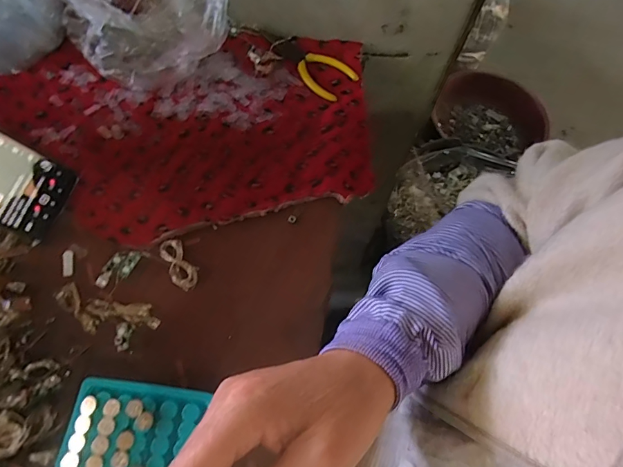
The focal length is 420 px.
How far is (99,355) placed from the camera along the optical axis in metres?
0.335

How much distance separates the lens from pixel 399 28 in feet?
1.550

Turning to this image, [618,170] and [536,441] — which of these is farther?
[618,170]

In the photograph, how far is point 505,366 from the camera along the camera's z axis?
24.9 cm

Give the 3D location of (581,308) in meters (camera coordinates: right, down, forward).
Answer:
(0.154, 0.043, 0.238)

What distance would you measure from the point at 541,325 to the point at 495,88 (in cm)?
130.2

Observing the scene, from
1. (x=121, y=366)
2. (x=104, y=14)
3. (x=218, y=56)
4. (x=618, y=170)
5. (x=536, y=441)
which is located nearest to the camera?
(x=536, y=441)

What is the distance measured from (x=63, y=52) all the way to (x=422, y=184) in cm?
81.6

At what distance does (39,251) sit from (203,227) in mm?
145

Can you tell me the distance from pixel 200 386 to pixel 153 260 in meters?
0.117

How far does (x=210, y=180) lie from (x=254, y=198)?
0.047 metres

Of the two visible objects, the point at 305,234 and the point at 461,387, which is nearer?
the point at 461,387

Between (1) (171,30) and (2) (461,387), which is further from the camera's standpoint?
(1) (171,30)

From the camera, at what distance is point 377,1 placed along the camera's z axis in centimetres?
44.6

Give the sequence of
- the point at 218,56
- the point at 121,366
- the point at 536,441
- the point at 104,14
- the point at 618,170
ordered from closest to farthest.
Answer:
the point at 536,441
the point at 618,170
the point at 121,366
the point at 104,14
the point at 218,56

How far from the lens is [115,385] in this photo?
0.979ft

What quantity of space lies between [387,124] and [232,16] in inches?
10.16

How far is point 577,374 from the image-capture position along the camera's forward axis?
0.211m

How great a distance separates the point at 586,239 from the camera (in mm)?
236

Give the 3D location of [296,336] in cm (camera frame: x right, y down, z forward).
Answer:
(-1.3, 8.9, 35.9)

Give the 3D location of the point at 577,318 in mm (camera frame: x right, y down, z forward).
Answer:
(148, 48, 233)

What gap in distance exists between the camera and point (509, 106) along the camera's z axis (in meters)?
1.396

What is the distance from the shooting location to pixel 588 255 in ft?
0.778
